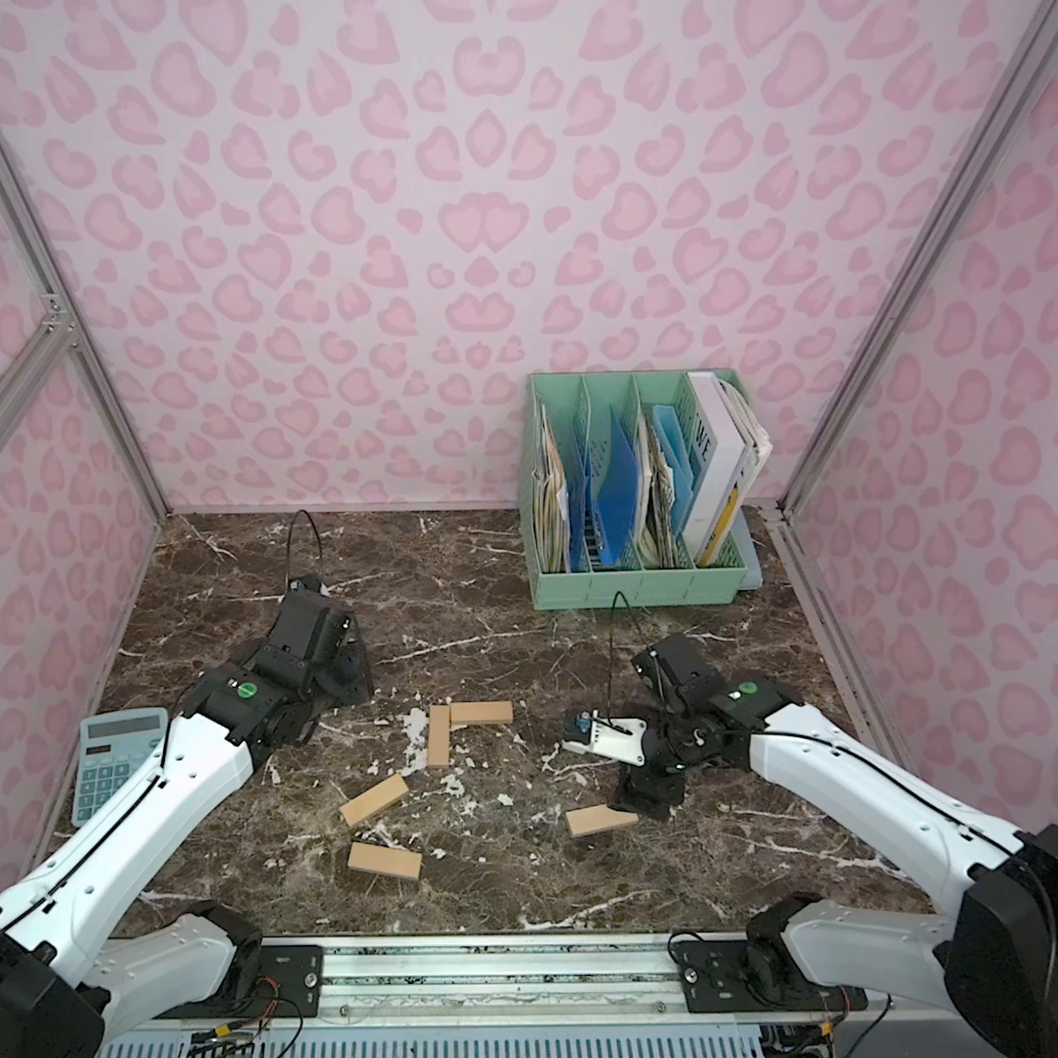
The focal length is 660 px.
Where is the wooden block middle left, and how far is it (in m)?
(367, 804), 0.879 m
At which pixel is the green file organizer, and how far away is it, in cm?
(631, 491), 100.2 cm
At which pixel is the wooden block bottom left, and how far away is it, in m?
(381, 859), 0.830 m
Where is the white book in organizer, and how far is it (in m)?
(710, 521), 1.060 m
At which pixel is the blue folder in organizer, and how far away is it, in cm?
(619, 536), 115.2 cm
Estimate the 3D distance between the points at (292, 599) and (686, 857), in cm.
61.1
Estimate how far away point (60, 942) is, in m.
0.40
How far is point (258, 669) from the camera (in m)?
0.60
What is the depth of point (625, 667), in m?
1.02
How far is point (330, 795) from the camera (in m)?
0.89
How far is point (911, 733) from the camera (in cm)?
97.2
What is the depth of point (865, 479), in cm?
106.5
